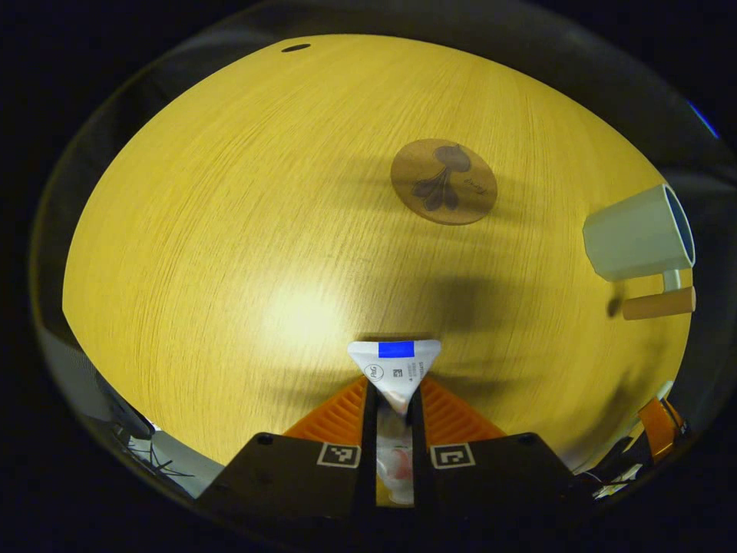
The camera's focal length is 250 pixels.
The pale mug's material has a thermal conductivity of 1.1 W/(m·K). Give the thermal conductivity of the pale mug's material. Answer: 1.1 W/(m·K)
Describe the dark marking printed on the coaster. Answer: It has a dark plant-like design with rounded leaf shapes.
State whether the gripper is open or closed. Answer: Closed on an object
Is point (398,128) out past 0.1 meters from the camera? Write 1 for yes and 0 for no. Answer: 1
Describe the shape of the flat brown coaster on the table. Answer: The coaster is round.
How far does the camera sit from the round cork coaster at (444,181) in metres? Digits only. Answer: 0.161
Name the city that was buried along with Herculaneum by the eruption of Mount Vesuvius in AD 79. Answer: The city was Pompeii.
